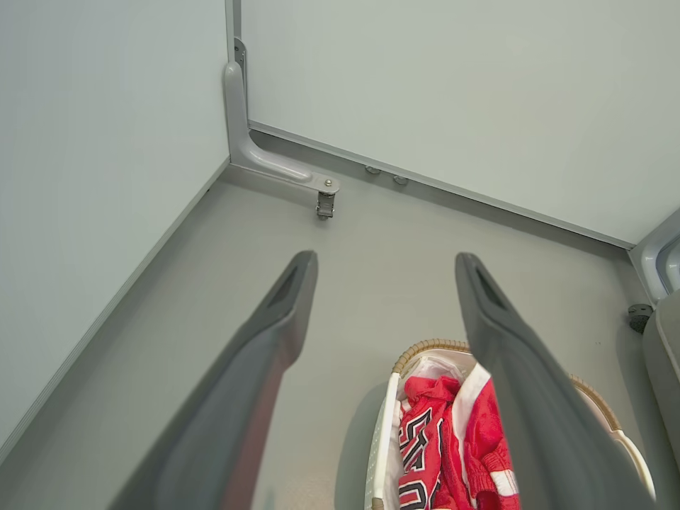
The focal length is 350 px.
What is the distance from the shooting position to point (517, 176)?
0.680m

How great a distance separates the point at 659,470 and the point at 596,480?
73.6cm

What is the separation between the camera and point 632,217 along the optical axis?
26.85 inches

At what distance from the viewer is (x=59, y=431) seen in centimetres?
43.4

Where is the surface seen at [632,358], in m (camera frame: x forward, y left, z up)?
(0.631, -0.585, -0.209)

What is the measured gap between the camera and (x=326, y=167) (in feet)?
2.660

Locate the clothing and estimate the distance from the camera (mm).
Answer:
(443, 442), 365 mm

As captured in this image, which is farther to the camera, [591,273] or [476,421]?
[591,273]

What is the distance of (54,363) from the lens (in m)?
0.388

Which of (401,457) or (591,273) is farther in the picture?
(591,273)

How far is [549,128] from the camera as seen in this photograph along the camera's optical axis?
1.944 feet

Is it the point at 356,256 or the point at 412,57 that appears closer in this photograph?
the point at 412,57

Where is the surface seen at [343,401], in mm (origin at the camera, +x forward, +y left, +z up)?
(504, -7, -209)

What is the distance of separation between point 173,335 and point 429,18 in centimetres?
61.5

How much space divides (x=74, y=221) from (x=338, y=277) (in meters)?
0.385

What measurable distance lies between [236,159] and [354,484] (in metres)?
0.546

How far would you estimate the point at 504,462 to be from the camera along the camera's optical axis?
1.111ft

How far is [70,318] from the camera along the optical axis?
1.282ft
